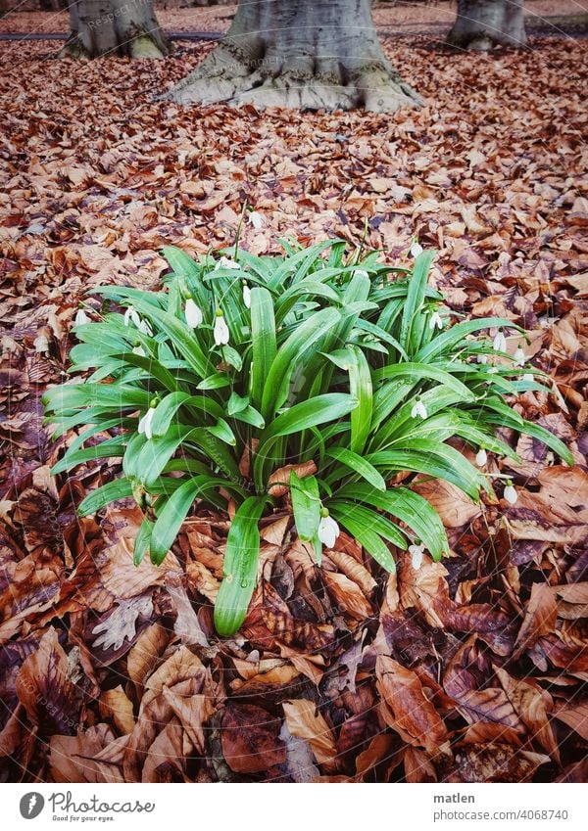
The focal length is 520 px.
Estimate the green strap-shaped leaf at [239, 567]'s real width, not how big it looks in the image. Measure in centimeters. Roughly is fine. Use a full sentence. The green strap-shaped leaf at [239, 567] measures 2 cm across.
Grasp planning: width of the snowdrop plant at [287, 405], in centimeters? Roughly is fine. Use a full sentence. The snowdrop plant at [287, 405] is approximately 40 cm in width.
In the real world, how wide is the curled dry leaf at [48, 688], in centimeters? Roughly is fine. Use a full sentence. Edge to edge, the curled dry leaf at [48, 688] spans 4 cm.
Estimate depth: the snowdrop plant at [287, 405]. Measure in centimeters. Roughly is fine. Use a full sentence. The snowdrop plant at [287, 405] appears at a camera distance of 45 cm.
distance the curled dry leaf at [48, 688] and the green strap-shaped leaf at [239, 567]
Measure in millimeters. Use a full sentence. Between the curled dry leaf at [48, 688] and the green strap-shaped leaf at [239, 567], the distance is 147 mm.
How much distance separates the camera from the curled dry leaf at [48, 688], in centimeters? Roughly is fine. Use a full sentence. Along the camera's viewing axis, the curled dry leaf at [48, 688] is 34 cm out.
